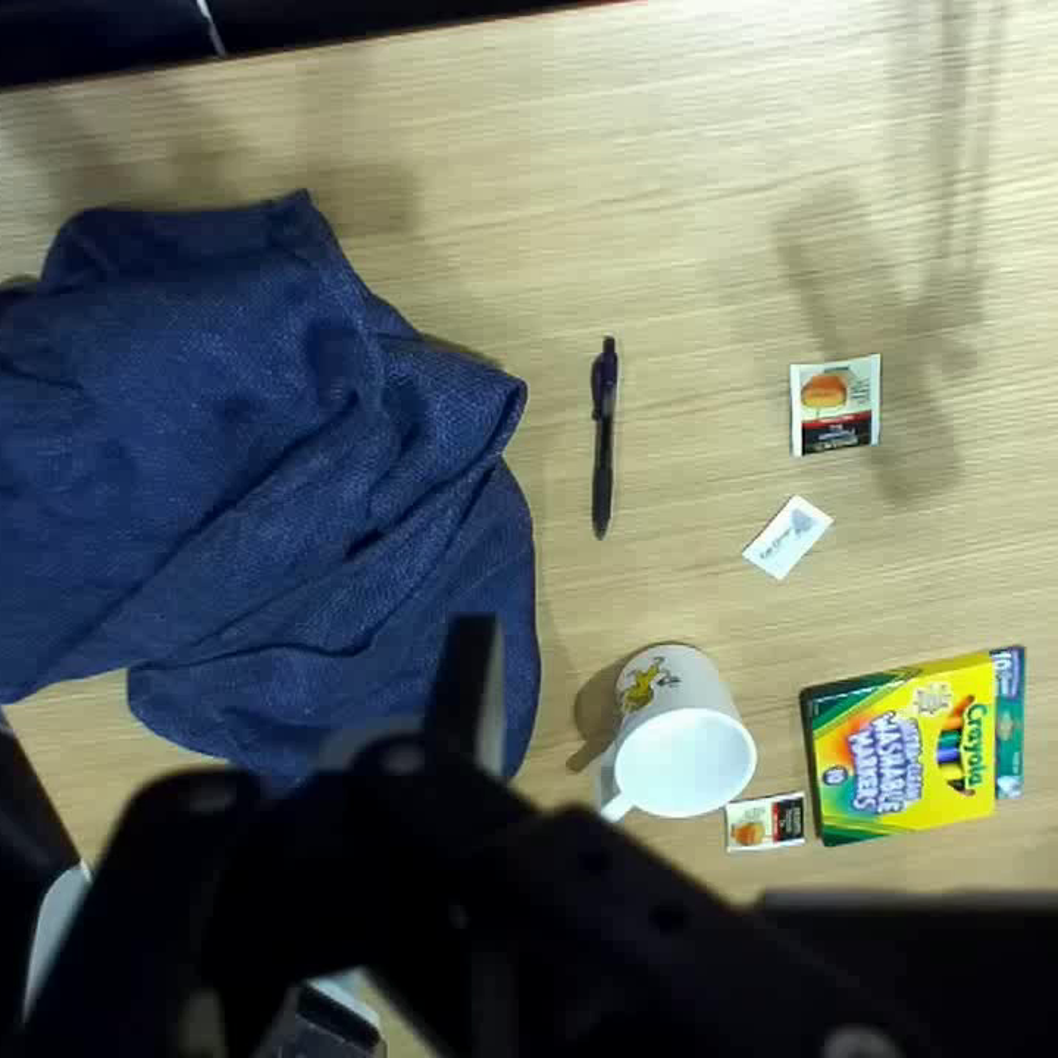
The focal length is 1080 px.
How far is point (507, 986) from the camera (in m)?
0.098
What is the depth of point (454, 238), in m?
0.616
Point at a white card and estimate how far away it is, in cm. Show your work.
Location: (788, 538)
Endpoints: (760, 568), (815, 507)
Size in pixels = √((815 − 760)² + (568 − 507)²) = 82 px
True size ≈ 5.8 cm
Depth = focal length × true size ÷ size in pixels = 1080 × 5.8 ÷ 82 = 76.4 cm
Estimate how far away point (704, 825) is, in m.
0.899
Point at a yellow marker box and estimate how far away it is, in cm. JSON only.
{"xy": [914, 747], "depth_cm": 86.8}
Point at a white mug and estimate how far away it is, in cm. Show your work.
Location: (685, 761)
Endpoints: (674, 642), (678, 818)
Size in pixels = √((678 − 674)² + (818 − 642)²) = 176 px
True size ≈ 12.4 cm
Depth = focal length × true size ÷ size in pixels = 1080 × 12.4 ÷ 176 = 76.1 cm
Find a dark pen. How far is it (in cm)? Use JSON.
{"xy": [603, 437], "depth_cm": 68.8}
